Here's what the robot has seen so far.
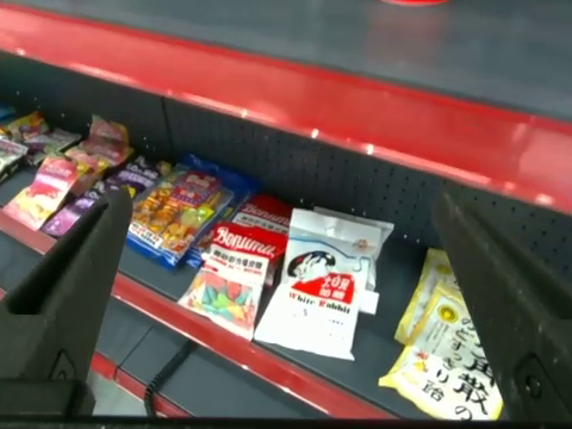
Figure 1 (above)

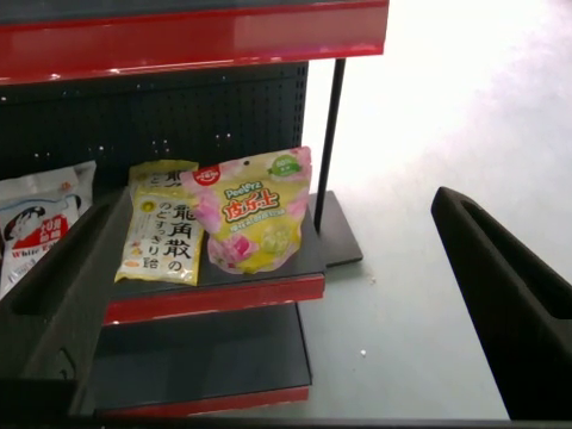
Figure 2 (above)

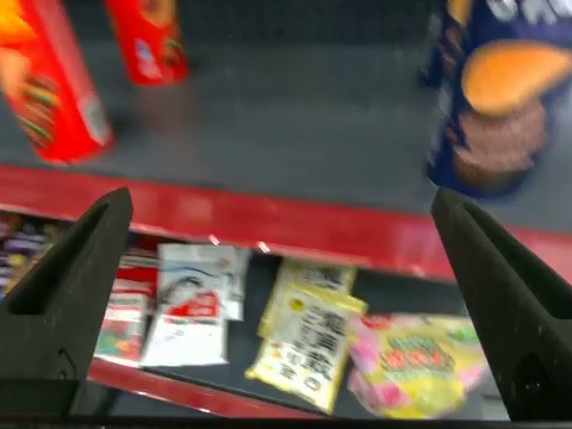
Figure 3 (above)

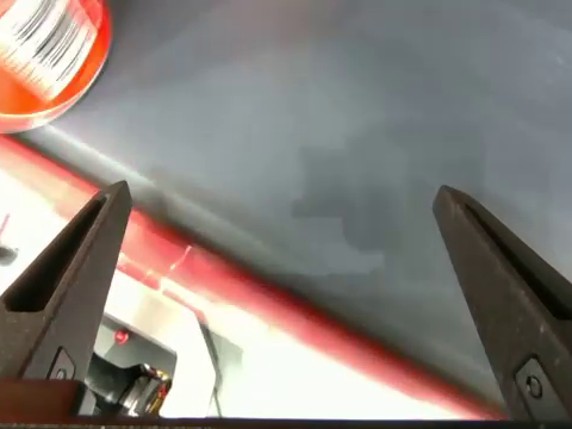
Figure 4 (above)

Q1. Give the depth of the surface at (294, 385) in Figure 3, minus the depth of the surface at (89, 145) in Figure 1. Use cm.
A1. -27.9 cm

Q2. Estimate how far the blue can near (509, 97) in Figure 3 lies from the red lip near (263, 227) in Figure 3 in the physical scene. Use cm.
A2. 16.2 cm

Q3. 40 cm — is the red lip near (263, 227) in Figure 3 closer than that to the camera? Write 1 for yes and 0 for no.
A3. 1

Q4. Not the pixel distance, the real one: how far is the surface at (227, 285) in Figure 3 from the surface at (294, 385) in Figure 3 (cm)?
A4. 19.7 cm

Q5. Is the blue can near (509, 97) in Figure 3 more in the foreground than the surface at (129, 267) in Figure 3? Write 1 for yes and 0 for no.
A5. 1

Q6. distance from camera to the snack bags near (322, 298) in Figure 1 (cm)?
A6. 57.2 cm

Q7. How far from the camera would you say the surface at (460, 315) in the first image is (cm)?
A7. 57.7 cm

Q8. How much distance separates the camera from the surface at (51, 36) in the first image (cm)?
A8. 31.2 cm

